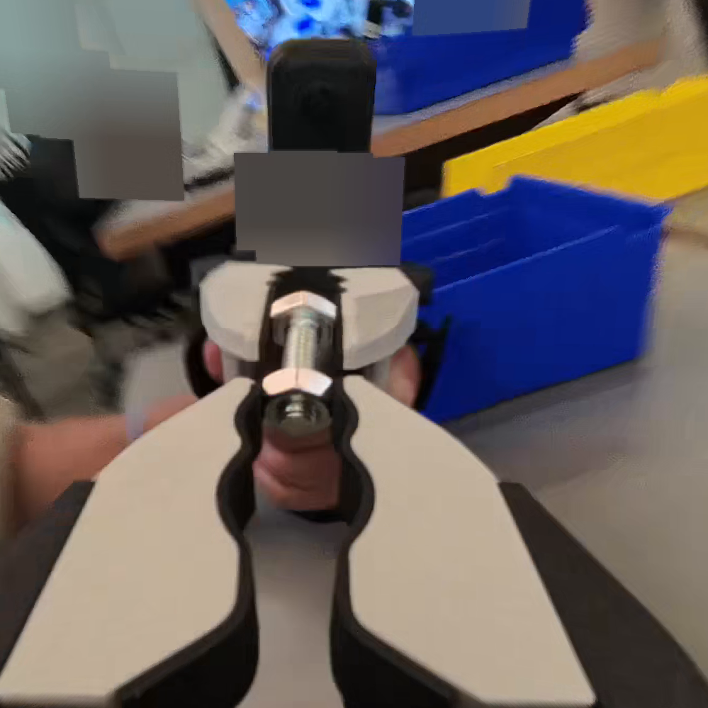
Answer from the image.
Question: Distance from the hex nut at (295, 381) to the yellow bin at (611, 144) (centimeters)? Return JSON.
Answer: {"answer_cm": 62.8}

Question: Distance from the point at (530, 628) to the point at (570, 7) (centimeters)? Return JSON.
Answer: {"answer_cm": 100.1}

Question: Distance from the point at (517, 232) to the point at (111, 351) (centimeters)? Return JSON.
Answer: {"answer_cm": 295.6}

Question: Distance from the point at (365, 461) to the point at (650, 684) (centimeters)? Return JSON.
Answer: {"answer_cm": 5.0}

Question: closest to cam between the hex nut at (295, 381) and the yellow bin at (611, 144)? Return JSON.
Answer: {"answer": "hex nut"}

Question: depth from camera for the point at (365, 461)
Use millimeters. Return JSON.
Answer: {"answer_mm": 97}

